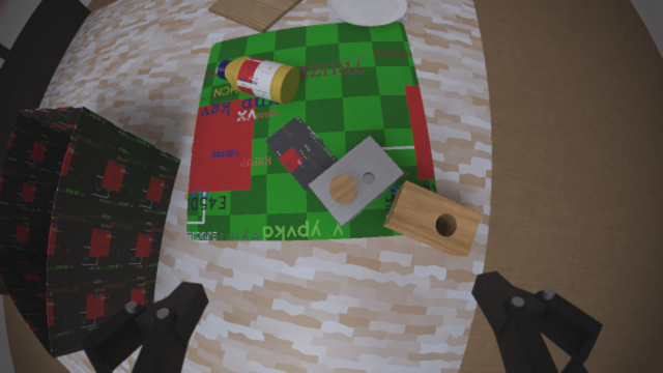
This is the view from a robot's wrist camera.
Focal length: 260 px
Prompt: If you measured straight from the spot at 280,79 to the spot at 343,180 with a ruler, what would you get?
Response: 14.4 centimetres

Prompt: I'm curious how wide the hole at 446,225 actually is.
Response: 2.3 centimetres

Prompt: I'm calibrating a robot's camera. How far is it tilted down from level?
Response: 77°

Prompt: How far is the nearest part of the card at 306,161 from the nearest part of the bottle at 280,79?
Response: 2.0 centimetres

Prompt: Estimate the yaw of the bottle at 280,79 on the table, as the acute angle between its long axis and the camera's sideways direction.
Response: 23°

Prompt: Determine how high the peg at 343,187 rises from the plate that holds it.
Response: 1.3 centimetres

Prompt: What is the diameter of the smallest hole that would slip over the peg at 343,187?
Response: 2.8 centimetres

